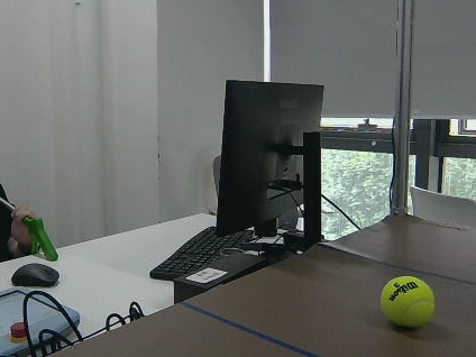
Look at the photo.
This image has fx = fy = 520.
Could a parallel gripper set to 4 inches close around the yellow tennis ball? yep
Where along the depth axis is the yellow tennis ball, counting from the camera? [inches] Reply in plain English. From the viewpoint of this photo, the yellow tennis ball is 27 inches away.
